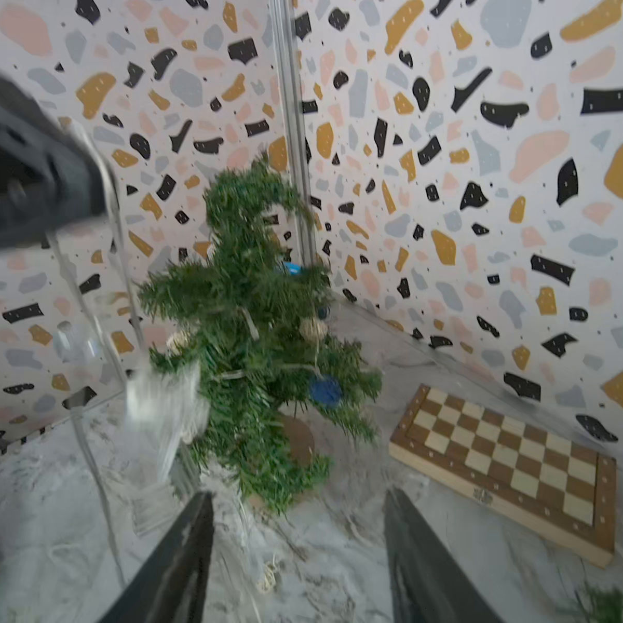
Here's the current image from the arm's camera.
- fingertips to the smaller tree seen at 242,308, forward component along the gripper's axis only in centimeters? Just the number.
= 18.9
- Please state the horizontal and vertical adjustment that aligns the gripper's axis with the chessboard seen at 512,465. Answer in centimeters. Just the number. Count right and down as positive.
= [+26.0, +26.5]
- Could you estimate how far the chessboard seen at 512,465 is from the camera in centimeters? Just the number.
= 43.0
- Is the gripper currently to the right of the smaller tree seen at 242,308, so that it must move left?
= Yep.
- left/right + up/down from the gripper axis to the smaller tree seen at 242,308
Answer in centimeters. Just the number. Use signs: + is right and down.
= [-4.8, +3.7]
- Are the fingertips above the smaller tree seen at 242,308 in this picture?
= Nope.
